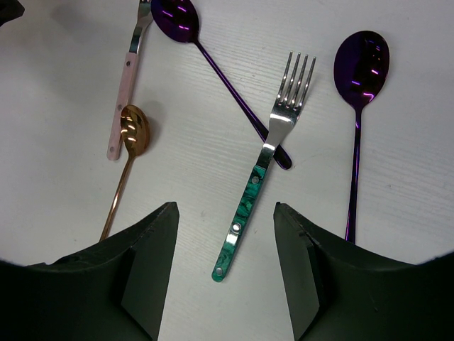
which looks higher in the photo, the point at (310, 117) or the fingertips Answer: The point at (310, 117).
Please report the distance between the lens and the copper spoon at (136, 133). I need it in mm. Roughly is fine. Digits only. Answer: 271
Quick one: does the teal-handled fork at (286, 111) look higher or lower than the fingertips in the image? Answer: Higher.
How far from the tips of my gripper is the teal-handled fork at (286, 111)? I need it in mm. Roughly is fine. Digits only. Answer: 128
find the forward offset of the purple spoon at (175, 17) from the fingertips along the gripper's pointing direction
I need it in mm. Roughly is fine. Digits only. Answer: 196
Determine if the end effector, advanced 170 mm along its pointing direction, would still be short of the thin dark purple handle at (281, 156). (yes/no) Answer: No.
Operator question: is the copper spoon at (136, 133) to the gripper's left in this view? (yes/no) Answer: Yes.
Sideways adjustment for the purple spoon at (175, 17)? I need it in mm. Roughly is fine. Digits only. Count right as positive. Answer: -48
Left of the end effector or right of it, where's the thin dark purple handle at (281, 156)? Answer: right
